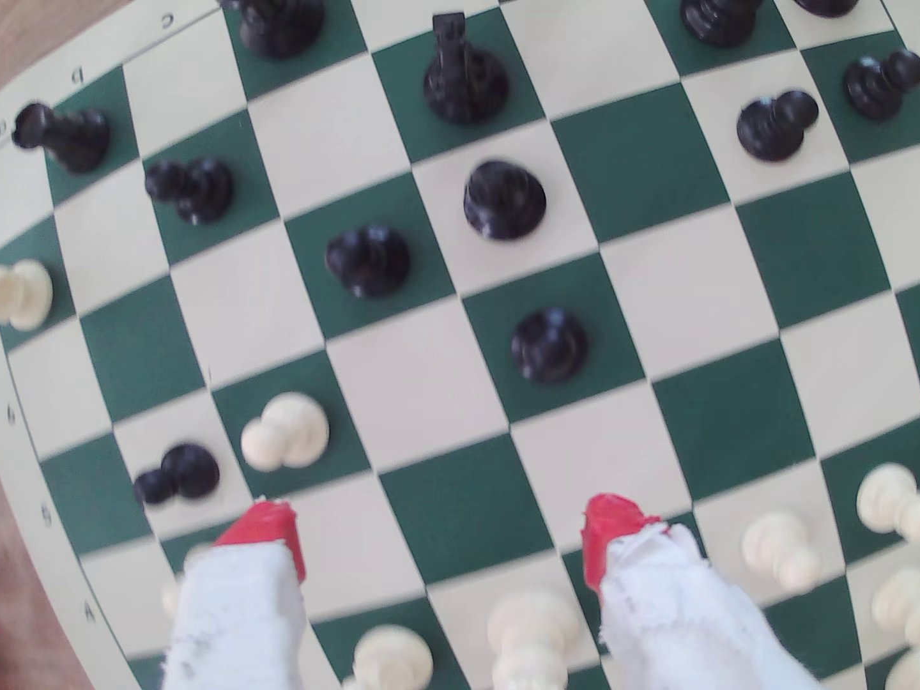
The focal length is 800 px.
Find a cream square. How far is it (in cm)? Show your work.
Position in the image: (486, 262)
Opposite edges: (435, 233), (573, 182)
Apparent size = √((573 − 435)² + (233 − 182)²) = 147 px
Real size ≈ 3.7 cm
Depth = focal length × real size / apparent size = 800 × 3.7 / 147 = 20.1 cm
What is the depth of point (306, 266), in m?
0.199
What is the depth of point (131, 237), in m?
0.201
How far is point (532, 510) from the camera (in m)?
0.201
